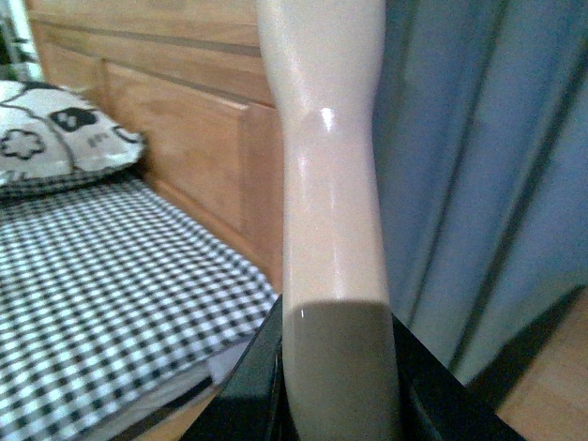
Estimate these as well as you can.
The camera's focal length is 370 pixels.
[request] Checking: how far is the spot at pixel (75, 367) from my camera right now?
[reply] around 16.5 inches
[request] Which has more distance from the camera: the pale brush handle near (328, 155) or the spot at pixel (112, 381)?
[reply] the spot at pixel (112, 381)
[request] If I'm looking through this camera, how far away is the spot at pixel (18, 417)?
[reply] around 14.4 inches
[request] The spot at pixel (224, 190): how much farther than the spot at pixel (55, 429)?
[reply] around 10.6 inches
